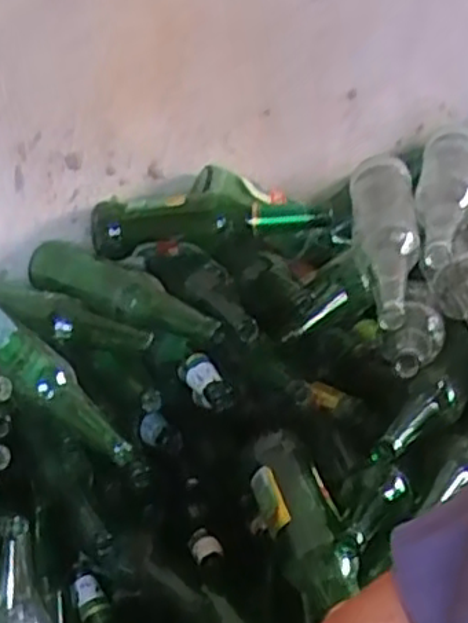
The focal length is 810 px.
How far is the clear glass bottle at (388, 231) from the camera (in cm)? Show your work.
Endpoints: (381, 154), (390, 329)
Actual size ≈ 19.0 cm
Size in pixels = √((390 - 381)² + (329 - 154)²) = 175 px
Distance from the camera = focal length × actual size / size in pixels = 810 × 19.0 / 175 = 87.9 cm
